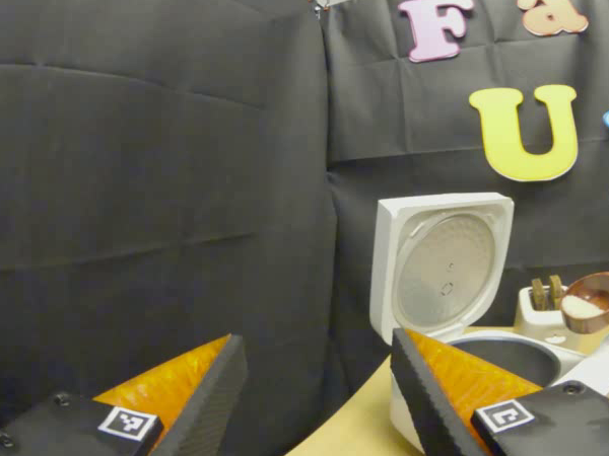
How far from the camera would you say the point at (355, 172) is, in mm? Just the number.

1132

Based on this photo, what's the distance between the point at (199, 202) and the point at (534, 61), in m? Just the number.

1.134

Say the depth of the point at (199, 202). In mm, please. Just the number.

771

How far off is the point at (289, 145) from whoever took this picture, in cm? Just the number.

104.9

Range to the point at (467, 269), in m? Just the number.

0.491

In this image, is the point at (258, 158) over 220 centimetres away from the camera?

No

